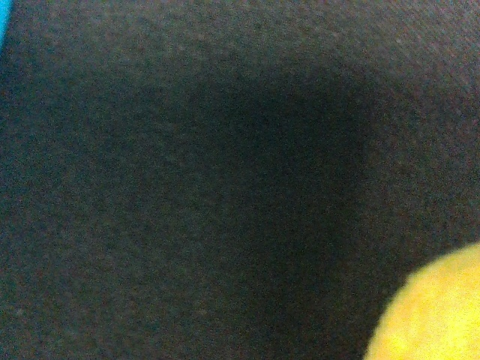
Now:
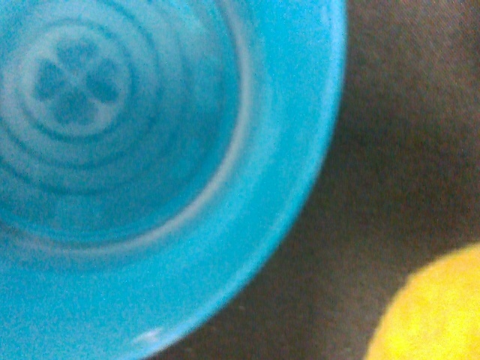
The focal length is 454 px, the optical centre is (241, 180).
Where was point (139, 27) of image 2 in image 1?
out of view
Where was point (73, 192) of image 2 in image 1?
out of view
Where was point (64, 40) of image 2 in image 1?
out of view
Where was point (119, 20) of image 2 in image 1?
out of view
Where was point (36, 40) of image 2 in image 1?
out of view
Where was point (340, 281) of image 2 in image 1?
[190, 253]
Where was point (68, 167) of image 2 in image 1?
out of view
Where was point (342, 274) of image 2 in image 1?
[193, 241]
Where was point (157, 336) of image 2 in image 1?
out of view
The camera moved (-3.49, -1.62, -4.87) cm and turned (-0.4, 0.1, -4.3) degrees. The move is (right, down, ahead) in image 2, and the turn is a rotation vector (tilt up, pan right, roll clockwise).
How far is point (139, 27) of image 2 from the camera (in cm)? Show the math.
Same point in image 1: out of view, so can't triangulate
Depth by eye ≈ 11.8 cm
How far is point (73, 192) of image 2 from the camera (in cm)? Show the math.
Same point in image 1: out of view, so can't triangulate
Depth by eye ≈ 11.9 cm
